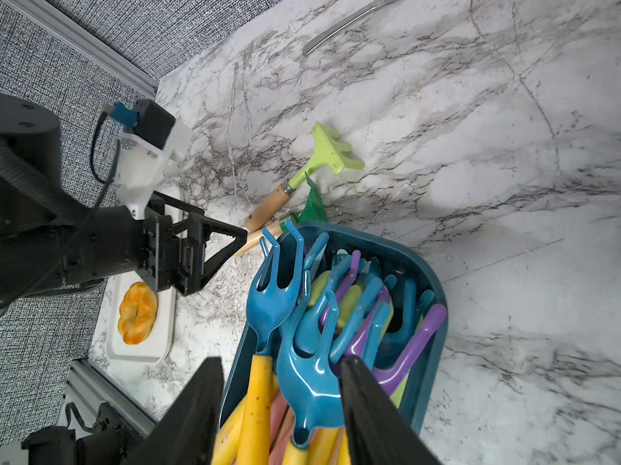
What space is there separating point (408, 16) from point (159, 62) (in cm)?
67.8

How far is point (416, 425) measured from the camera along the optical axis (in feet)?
0.603

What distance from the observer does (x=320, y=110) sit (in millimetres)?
374

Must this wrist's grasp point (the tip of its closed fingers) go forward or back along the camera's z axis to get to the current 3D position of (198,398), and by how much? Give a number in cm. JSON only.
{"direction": "back", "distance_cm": 2.6}

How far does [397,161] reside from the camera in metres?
0.302

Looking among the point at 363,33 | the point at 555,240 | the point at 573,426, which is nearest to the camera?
the point at 573,426

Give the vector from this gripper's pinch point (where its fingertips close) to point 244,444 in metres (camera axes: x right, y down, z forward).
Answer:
(-0.040, 0.101, 0.099)

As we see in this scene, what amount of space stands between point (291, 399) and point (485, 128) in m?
0.287

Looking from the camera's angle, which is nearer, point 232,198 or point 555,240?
point 555,240

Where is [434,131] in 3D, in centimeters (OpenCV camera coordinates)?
(12.8, -10.0, 29.0)

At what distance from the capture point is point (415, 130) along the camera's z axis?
0.982ft

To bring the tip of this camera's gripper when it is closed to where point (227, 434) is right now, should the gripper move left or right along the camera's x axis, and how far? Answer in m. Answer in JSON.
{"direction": "left", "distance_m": 0.060}

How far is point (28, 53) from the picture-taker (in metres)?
0.527

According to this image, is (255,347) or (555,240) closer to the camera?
(555,240)

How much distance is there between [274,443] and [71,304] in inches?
27.21

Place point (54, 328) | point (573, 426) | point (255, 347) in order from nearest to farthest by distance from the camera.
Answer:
1. point (573, 426)
2. point (255, 347)
3. point (54, 328)

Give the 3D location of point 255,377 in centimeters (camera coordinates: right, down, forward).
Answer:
(-4.7, 11.2, 21.6)

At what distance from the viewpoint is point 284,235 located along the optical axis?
268mm

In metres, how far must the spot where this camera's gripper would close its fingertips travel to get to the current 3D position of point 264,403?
0.141

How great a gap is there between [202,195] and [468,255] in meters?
0.420

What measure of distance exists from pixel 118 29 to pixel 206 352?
76.6cm

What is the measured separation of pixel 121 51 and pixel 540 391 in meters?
1.014

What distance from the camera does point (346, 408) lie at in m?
0.092

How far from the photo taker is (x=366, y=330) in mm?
209

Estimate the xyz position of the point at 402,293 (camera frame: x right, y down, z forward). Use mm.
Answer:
(78, 49, 239)

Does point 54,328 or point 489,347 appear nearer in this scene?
point 489,347

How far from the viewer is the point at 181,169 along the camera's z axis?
0.536 m
